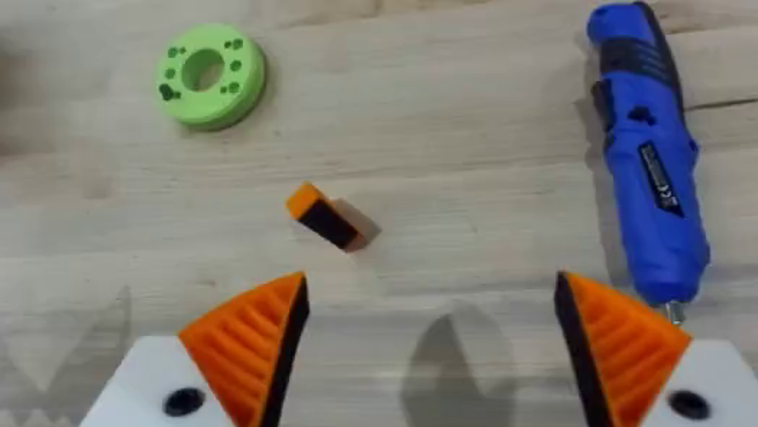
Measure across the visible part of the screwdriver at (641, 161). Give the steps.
True size: about 5.6 cm
Opposite edges: (608, 169), (698, 150)
Apparent size = sqrt((698 - 608)^2 + (169 - 150)^2) = 92 px
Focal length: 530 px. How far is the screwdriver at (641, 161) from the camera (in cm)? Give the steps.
Distance = focal length * true size / apparent size = 530 * 5.6 / 92 = 32.3 cm
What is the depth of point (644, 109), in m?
0.330
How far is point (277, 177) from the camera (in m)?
0.411
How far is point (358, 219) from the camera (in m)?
0.392
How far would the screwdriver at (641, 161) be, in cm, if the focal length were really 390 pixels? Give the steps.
Distance = focal length * true size / apparent size = 390 * 5.6 / 92 = 23.7 cm
